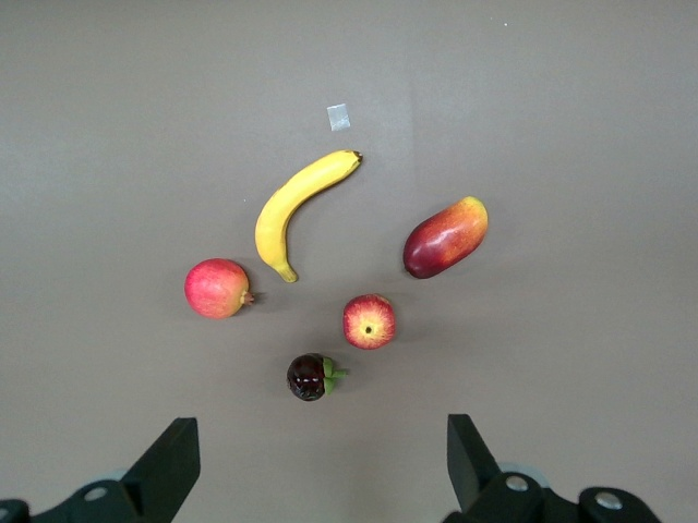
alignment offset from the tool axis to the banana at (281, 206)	7.7 centimeters left / 10.4 centimeters up
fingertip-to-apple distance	35.7 centimeters
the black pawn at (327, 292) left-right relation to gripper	Not in frame
